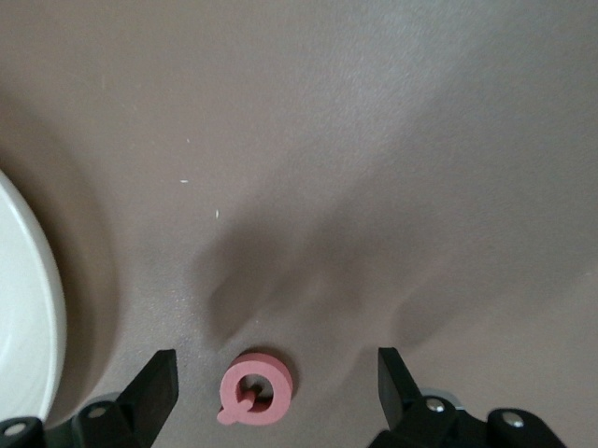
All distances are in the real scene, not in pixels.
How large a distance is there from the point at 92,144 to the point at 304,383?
0.486 feet

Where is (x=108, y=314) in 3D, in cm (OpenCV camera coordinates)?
(-9.3, 4.3, 17.4)

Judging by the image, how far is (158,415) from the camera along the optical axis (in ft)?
0.428

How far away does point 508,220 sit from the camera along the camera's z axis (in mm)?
154

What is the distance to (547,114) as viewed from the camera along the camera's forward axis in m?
0.148

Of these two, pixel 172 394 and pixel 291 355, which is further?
pixel 291 355

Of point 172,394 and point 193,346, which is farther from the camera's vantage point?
point 193,346

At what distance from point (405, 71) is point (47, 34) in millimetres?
157

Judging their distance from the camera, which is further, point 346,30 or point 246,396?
point 246,396

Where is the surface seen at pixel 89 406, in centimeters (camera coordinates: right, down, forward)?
(-6.3, 5.4, 10.6)

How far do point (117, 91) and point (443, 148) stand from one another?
145mm

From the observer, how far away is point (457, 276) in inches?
6.26

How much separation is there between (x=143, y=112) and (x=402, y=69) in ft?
0.373

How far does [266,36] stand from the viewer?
152 millimetres

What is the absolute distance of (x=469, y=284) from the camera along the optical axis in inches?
6.26

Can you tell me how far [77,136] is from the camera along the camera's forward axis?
164 mm

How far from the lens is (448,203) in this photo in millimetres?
155

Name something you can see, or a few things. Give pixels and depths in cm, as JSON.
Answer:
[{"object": "pink letter", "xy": [254, 386], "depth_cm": 17.3}]
